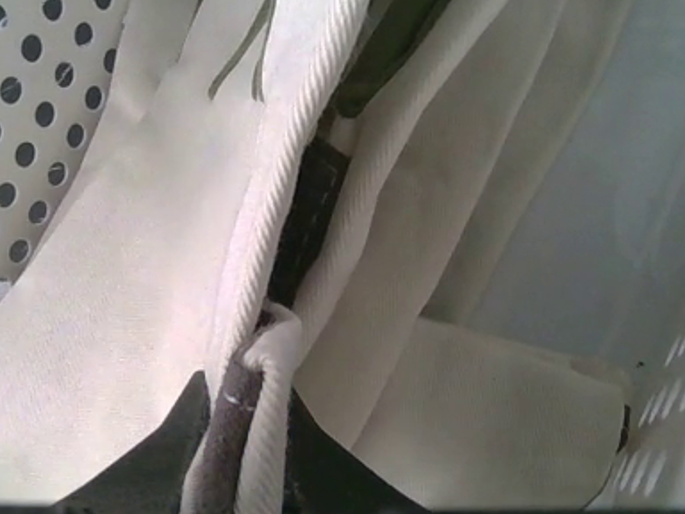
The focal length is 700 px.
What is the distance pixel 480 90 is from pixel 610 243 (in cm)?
5.4

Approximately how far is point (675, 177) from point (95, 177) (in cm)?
16.1

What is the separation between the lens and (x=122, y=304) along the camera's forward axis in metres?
0.190

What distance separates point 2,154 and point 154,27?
0.067 meters

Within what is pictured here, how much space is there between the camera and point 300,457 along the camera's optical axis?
0.093m

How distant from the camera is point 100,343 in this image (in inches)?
7.46

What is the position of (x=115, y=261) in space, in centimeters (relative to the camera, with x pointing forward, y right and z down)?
(19.5, -6.5, 0.1)

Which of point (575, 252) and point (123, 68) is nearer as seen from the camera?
point (575, 252)

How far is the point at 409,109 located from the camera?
144mm

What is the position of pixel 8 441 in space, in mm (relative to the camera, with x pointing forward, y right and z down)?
(192, -98, 54)

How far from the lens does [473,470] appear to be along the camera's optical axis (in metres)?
0.179

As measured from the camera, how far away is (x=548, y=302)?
0.630 feet

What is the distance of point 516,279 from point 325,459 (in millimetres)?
116

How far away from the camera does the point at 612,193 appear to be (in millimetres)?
197

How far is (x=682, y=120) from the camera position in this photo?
0.652 feet

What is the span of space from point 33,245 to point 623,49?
18.9cm

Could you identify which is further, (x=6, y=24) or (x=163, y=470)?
(x=6, y=24)

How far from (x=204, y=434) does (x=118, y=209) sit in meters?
0.117

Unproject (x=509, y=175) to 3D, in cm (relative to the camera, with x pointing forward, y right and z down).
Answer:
(20.3, 4.6, -2.2)

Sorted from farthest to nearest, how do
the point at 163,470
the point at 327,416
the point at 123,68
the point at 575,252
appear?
the point at 123,68 > the point at 575,252 > the point at 327,416 > the point at 163,470

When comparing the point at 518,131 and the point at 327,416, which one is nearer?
the point at 327,416

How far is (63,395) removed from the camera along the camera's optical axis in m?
0.189

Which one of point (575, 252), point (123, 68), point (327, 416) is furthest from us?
point (123, 68)
